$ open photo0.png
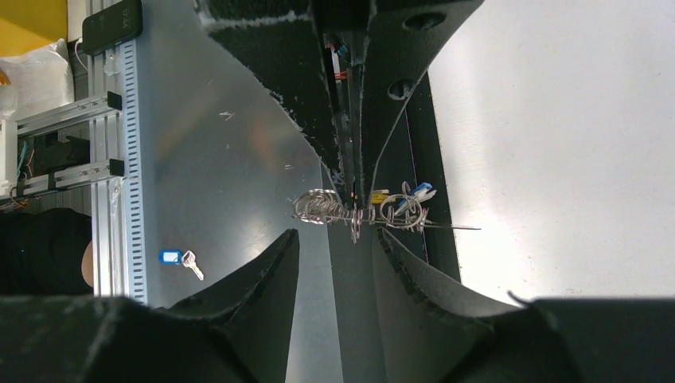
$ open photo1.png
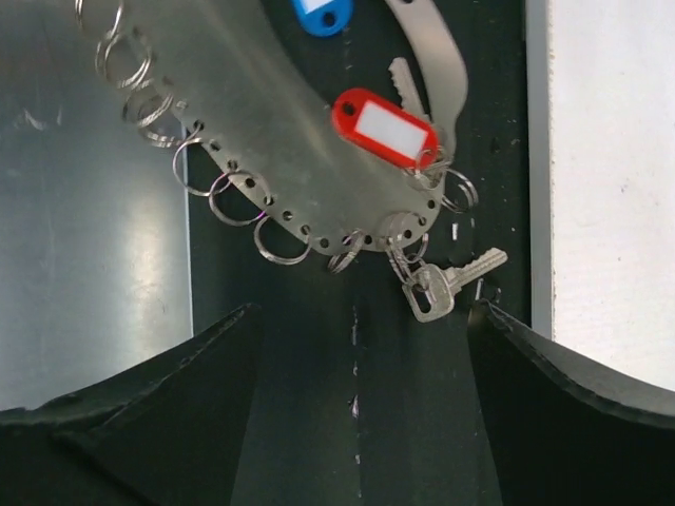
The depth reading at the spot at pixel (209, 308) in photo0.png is 6.8 centimetres.
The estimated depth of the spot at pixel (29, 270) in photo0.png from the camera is 73.3 centimetres.
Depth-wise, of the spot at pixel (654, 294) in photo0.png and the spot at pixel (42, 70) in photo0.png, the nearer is the spot at pixel (654, 294) in photo0.png.
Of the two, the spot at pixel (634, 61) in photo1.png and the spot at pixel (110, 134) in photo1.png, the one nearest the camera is the spot at pixel (110, 134) in photo1.png.
